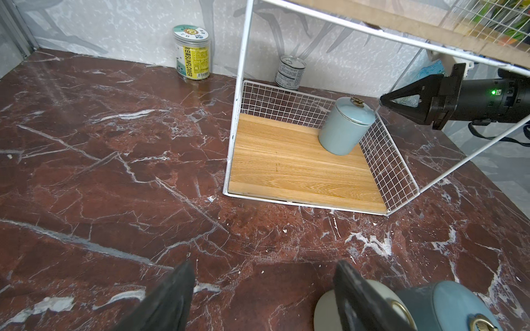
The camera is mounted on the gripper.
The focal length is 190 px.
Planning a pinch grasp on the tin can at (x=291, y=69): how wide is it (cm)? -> Looks like 6.7 cm.
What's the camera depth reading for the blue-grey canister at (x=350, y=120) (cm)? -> Its depth is about 34.4 cm.
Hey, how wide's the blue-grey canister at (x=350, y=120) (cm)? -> It measures about 7.6 cm.
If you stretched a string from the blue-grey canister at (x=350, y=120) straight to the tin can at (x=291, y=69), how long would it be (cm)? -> Close to 23.9 cm.
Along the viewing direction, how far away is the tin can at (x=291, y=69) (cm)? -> I'd estimate 49.8 cm.
